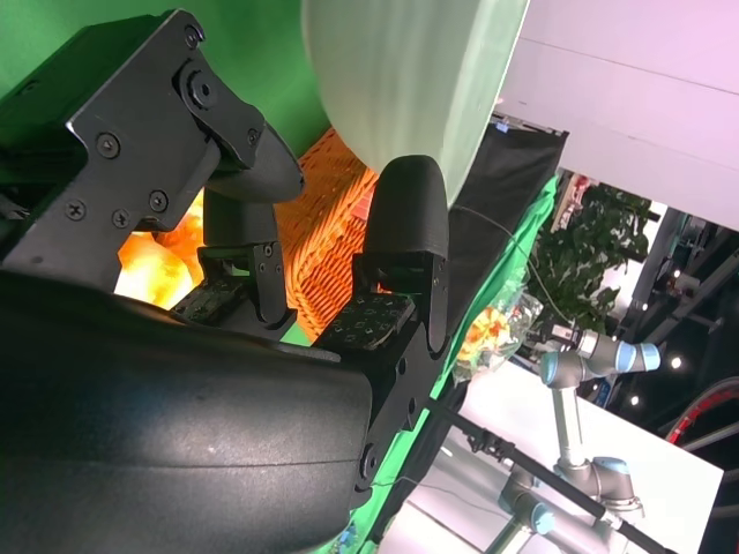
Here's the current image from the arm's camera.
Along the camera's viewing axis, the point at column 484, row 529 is 1.626 meters out.
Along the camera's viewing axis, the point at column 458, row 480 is 1.555 meters out.
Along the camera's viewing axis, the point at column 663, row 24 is 1.981 meters out.
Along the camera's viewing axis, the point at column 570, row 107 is 2.450 meters out.
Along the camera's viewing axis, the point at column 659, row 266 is 4.972 meters out.
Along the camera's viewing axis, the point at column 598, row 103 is 2.356 meters out.
